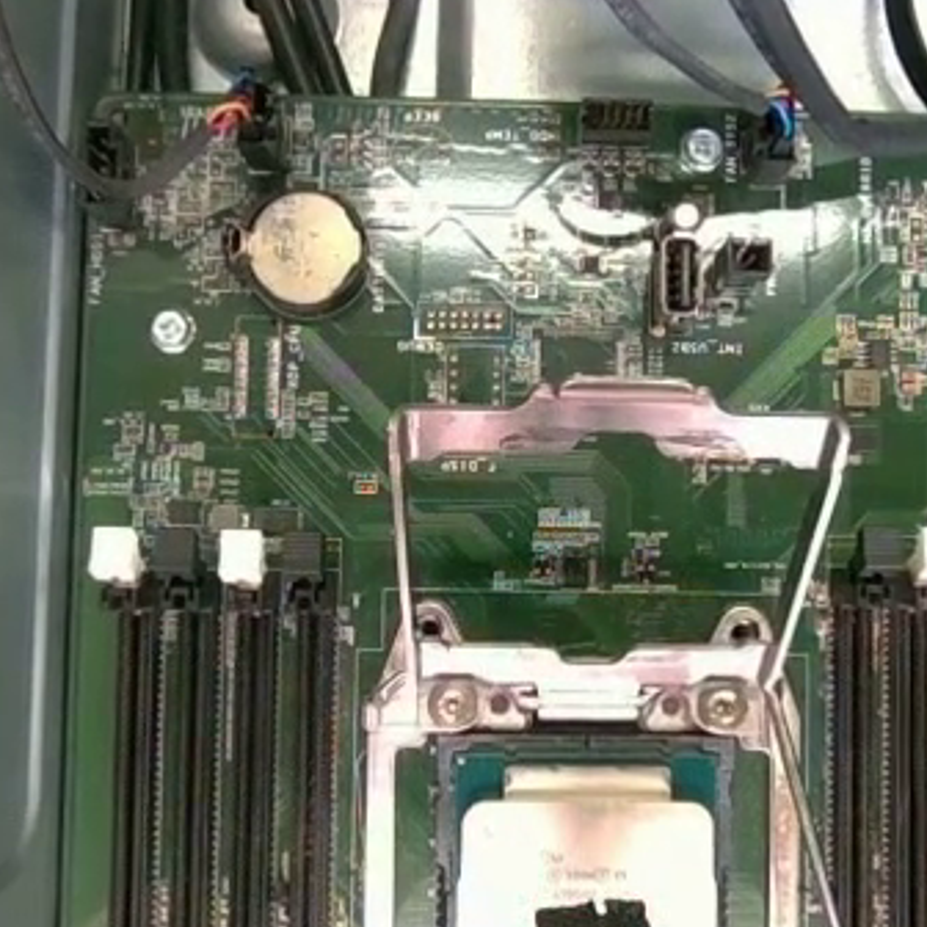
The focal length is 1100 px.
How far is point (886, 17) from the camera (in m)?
0.211
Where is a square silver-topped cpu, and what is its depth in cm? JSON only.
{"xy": [594, 834], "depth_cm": 18.4}
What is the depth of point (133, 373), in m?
0.194
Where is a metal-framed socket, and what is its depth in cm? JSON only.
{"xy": [486, 704], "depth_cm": 18.8}
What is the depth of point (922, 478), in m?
0.198
